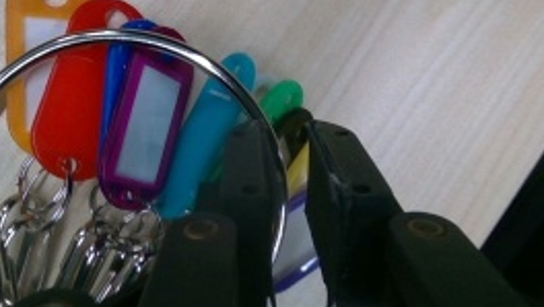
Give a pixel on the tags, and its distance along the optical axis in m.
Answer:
[147, 124], 0.110 m

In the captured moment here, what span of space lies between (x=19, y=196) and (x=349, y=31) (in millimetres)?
106

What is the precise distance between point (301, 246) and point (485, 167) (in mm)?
74

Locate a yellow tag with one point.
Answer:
(297, 172)

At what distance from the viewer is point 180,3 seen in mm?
120

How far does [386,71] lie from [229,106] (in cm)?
6.6

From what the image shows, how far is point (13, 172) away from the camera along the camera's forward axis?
4.50 inches

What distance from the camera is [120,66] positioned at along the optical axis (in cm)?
10.6

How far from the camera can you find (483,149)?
165 millimetres

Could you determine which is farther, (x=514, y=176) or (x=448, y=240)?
(x=514, y=176)

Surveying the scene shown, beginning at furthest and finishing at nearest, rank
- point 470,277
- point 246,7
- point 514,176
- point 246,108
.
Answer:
point 514,176 > point 246,7 > point 246,108 > point 470,277

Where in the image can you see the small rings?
[42,223]

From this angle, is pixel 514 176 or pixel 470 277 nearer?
pixel 470 277

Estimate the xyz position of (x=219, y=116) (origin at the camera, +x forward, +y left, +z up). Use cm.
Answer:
(10.3, 1.2, 0.9)

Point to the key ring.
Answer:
(108, 38)

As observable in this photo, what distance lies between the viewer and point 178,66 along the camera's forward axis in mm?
114

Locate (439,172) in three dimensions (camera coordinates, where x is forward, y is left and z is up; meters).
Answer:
(0.160, -0.058, -0.006)

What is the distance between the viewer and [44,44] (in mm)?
102

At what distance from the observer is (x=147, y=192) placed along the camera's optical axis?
113 mm

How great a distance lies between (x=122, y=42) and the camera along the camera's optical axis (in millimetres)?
103

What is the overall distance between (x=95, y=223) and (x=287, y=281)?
0.06 m
